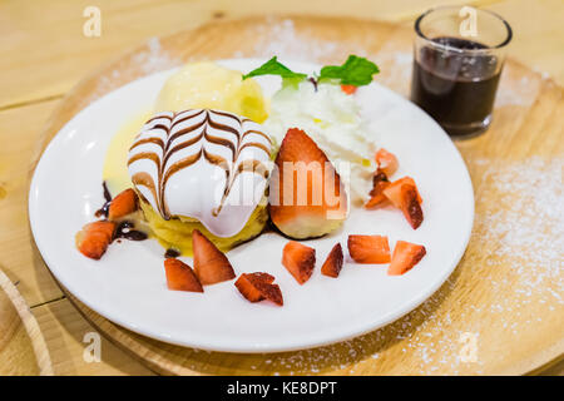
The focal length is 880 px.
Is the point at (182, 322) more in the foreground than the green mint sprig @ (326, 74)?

yes

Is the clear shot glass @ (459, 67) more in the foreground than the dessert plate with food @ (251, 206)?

no

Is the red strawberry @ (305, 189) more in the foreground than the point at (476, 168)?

yes

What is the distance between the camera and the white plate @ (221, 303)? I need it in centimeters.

40.1 cm from the camera.

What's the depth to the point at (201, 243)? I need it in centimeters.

Estimated at 41.5 cm.

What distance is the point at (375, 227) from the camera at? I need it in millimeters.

That's 444 mm.

